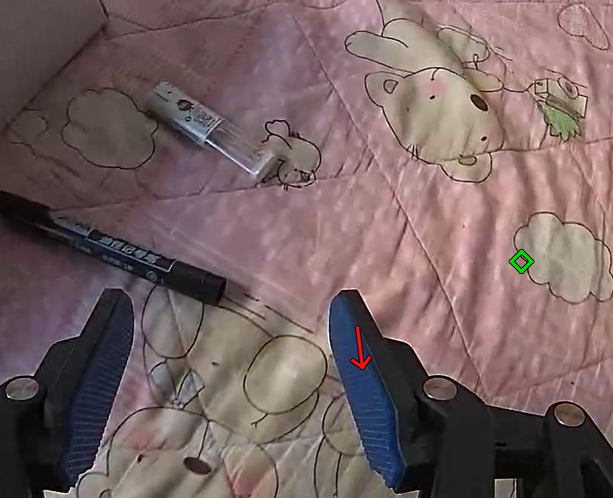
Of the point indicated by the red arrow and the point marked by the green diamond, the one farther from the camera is the point marked by the green diamond.
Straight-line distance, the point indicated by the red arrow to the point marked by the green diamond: 15.5cm.
